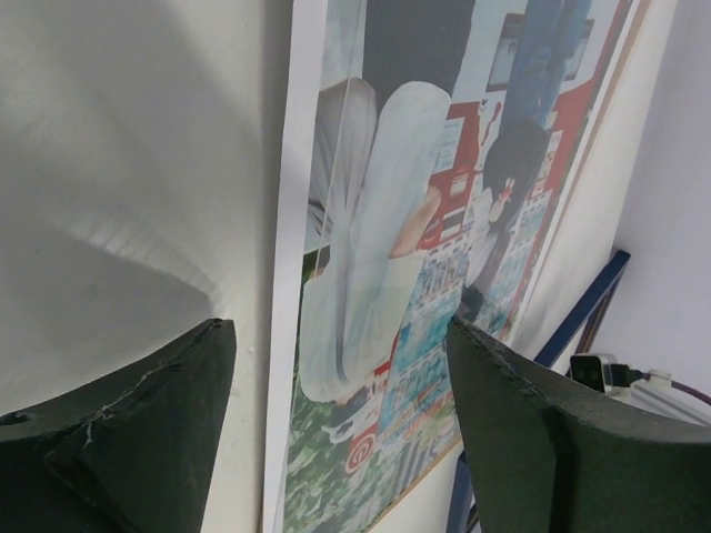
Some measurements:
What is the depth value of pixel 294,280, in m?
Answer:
Maybe 0.176 m.
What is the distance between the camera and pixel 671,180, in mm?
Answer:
I'd say 598 mm.
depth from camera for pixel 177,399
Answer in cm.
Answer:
About 9.8 cm from the camera.
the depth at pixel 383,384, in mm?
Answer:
Roughly 273 mm.
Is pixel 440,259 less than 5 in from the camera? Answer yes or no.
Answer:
No.
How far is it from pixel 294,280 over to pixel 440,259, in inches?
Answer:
The distance is about 4.3 in.
